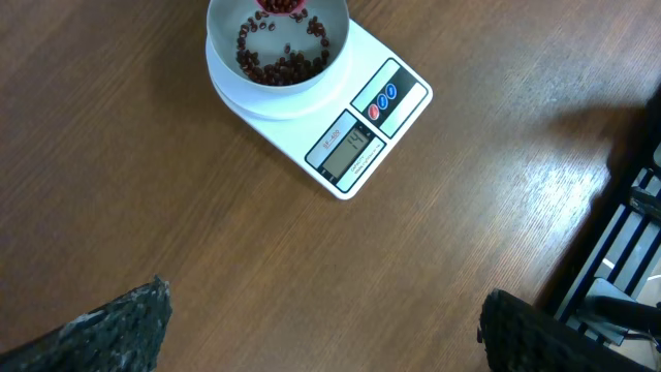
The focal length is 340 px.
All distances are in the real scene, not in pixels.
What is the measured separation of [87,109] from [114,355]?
1.220 feet

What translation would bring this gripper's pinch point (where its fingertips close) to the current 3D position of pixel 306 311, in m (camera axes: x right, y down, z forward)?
(-0.024, 0.091, 0.240)

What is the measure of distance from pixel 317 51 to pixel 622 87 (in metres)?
0.351

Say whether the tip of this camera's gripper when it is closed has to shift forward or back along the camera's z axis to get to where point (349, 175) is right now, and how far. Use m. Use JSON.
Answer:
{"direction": "forward", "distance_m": 0.242}

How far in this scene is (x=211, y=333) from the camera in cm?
32.9

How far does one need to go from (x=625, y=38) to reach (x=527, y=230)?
0.849 feet

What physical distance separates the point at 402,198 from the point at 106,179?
308mm

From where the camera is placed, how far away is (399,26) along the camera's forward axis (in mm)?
378

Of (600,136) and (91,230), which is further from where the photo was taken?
(600,136)

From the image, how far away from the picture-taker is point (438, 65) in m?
0.373

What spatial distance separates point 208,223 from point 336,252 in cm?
13.4

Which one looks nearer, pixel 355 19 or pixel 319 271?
pixel 319 271

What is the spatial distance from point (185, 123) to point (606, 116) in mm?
466

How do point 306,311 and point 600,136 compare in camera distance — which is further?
point 600,136

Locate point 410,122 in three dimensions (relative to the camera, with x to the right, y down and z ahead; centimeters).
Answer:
(8.2, -6.7, 34.9)

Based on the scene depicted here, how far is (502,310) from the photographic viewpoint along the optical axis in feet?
0.293

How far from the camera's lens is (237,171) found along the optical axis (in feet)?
1.150

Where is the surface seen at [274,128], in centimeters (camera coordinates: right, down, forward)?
(-5.6, -5.7, 33.2)

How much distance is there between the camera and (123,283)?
332mm

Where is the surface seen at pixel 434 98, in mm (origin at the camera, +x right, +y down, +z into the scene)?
(113, -97, 368)

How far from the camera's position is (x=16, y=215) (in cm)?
33.7

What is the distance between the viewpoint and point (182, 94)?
1.178ft

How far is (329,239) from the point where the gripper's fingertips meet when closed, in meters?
0.251

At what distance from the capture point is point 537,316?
0.076 metres

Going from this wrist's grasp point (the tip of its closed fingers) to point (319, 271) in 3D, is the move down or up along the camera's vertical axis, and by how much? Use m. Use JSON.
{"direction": "down", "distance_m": 0.052}
